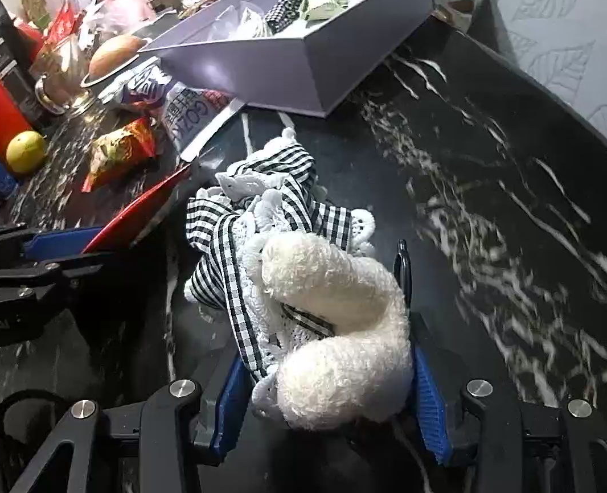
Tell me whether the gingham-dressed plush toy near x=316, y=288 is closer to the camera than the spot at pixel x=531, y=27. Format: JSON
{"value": true}
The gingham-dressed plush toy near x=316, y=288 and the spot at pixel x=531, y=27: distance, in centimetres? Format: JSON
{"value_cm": 52.5}
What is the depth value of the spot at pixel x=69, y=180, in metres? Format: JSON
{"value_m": 0.296}
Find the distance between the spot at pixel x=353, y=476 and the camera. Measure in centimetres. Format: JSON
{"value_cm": 10.3}
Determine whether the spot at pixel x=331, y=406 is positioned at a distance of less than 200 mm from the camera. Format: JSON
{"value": true}
